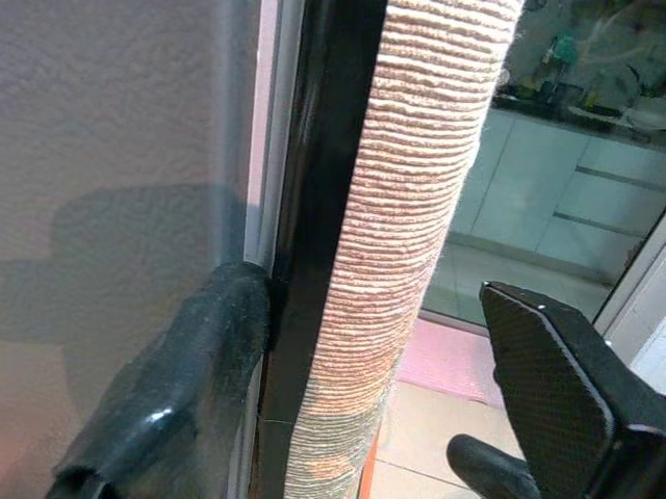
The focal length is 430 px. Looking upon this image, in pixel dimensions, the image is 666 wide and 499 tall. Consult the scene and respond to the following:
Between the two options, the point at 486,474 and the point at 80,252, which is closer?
the point at 80,252

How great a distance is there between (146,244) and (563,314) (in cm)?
8.9

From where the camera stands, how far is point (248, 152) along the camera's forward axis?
8.3cm

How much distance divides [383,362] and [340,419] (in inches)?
0.89

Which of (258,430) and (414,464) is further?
(414,464)

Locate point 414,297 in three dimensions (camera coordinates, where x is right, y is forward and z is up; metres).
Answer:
(0.017, 0.093, -0.011)

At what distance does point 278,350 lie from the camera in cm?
9.5

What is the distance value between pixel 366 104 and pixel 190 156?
0.128 feet

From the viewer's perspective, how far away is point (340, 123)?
68 mm

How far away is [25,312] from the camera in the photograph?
0.375ft

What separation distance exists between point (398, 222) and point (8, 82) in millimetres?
80

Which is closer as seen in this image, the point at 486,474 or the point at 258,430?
the point at 258,430

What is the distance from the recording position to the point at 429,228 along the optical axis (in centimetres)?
8.2

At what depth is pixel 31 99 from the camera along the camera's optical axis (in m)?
0.082

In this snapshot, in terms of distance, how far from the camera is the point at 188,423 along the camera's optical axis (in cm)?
5.7

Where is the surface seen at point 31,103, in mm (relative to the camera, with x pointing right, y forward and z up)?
(-61, 82, 29)

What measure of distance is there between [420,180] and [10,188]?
0.091 metres

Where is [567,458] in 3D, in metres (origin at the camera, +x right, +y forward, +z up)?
(0.036, 0.066, -0.033)

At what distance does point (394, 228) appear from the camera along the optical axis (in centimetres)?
7.9

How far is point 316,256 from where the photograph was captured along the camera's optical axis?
0.267 feet

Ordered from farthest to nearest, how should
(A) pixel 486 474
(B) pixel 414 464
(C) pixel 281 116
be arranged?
(B) pixel 414 464 → (A) pixel 486 474 → (C) pixel 281 116

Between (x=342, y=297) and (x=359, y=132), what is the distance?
0.112ft

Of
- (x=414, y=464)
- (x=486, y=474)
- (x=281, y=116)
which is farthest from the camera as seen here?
(x=414, y=464)
